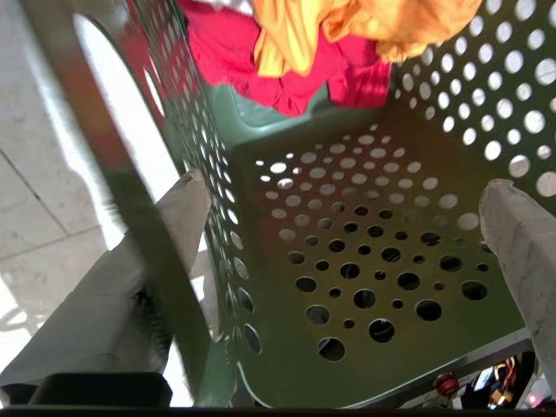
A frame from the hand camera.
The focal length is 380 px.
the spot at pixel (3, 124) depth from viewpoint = 42.3 cm.
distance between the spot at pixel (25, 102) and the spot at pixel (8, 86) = 2.0 cm.
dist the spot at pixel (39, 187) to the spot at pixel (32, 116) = 8.4 cm.
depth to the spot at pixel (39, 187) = 46.0 cm.
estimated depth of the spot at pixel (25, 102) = 42.0 cm.
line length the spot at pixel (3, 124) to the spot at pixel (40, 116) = 3.6 cm.
